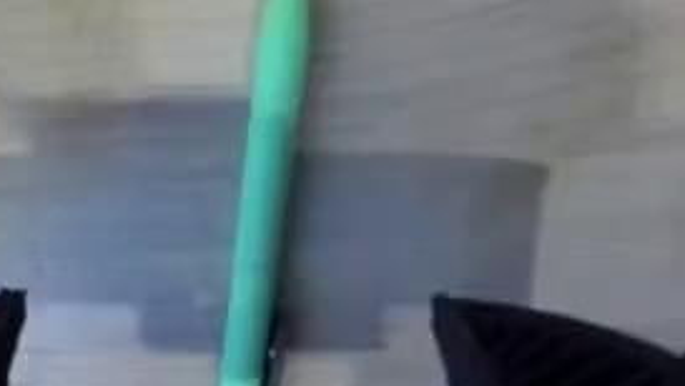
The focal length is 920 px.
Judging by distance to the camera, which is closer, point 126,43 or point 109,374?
point 126,43

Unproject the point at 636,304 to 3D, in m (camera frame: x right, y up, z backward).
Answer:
(0.069, -0.027, -0.228)

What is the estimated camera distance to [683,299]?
228 millimetres

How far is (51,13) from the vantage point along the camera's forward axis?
18.8 centimetres

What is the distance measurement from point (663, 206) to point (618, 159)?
0.055 ft

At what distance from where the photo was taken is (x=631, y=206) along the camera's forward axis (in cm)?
21.6

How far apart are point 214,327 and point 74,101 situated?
6.7 centimetres

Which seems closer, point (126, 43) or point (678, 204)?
point (126, 43)

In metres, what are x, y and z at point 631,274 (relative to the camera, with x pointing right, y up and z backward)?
(0.066, -0.019, -0.224)

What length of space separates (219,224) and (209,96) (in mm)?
32

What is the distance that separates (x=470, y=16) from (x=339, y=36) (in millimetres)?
27

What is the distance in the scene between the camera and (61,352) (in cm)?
22.8

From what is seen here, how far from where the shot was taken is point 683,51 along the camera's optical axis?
200 mm

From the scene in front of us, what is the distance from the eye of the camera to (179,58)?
0.638 feet

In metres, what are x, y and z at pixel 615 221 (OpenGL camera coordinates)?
(0.061, -0.007, -0.217)

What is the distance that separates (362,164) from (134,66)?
55 millimetres

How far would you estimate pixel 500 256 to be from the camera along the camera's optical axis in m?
0.220

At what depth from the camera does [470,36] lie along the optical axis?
196 millimetres

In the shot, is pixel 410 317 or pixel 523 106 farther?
pixel 410 317

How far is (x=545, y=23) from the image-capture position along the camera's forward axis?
0.196 m
